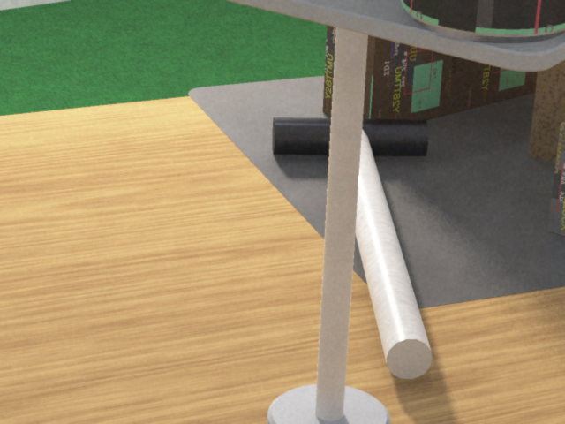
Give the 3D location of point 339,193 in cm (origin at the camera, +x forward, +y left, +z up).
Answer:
(74.0, -2.7, 0.9)

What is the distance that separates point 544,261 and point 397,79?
0.780 feet

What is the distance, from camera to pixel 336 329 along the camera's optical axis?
77.0cm

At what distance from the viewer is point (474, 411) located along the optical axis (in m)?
0.820

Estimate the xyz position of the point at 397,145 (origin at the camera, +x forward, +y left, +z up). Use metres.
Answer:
(1.123, -0.082, 0.048)

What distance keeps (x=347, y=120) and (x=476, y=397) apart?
0.629ft

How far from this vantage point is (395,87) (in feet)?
3.848

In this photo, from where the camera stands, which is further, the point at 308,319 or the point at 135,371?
the point at 308,319

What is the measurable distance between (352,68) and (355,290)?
0.832 feet

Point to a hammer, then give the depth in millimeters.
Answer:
[375, 229], 961 millimeters

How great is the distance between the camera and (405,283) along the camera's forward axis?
89.8 cm

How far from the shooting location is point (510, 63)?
0.621 metres

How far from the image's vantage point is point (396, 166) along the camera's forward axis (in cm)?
112.0

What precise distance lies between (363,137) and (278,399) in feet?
1.108

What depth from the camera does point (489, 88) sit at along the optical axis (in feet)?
4.064

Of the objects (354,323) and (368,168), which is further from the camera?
(368,168)

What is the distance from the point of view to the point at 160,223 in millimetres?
1017

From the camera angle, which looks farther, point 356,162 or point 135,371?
point 135,371
